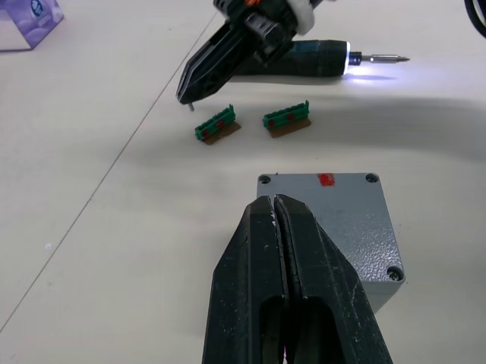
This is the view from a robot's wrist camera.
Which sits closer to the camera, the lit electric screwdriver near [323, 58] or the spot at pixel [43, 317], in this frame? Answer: the spot at pixel [43, 317]
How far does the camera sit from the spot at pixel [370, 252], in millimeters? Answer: roughly 139 mm
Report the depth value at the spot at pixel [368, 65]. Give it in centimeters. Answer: roughly 35 cm
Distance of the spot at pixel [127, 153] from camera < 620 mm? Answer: yep
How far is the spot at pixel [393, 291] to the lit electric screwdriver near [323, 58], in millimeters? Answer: roughly 263 mm
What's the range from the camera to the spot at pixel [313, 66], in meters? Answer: roughly 0.33 m
